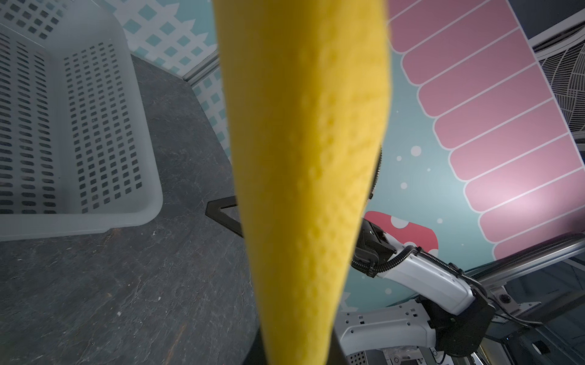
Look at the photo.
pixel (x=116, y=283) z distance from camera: 0.262 m
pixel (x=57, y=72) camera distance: 0.305 m
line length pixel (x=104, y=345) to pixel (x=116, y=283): 0.062 m
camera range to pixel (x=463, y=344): 0.361 m
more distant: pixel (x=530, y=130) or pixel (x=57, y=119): Pixel (x=530, y=130)
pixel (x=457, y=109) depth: 0.614 m
